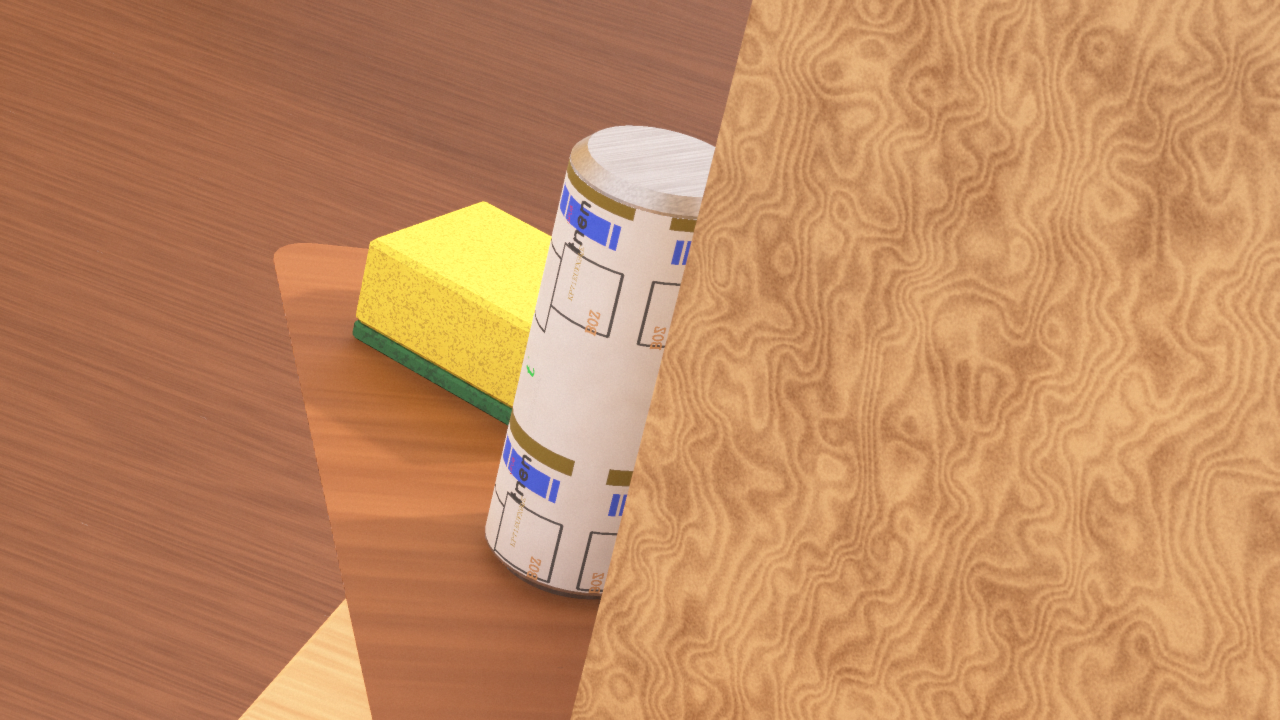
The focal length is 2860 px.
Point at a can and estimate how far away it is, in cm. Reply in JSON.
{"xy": [595, 354], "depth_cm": 80.5}
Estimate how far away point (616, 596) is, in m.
0.709
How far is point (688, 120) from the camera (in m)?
3.151
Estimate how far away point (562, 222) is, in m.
0.804
